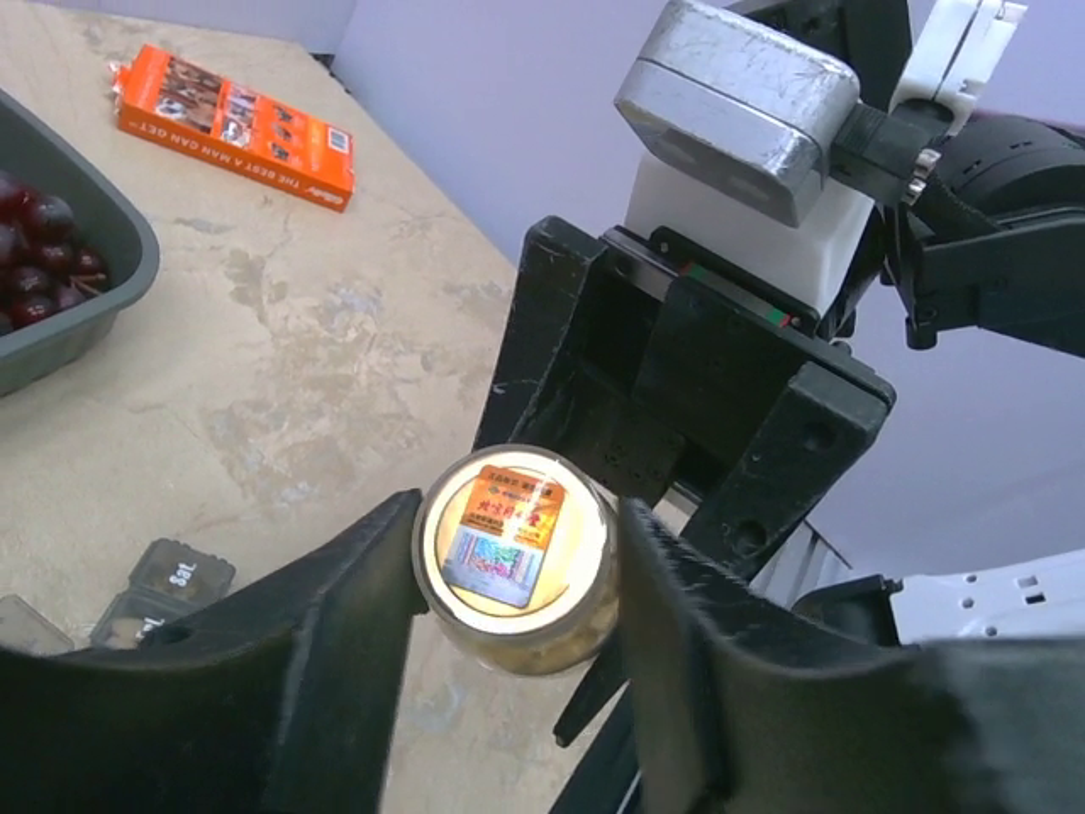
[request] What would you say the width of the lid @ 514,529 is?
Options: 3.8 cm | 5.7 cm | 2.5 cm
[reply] 3.8 cm
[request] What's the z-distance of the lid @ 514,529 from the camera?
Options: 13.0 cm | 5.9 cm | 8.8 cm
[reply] 13.0 cm
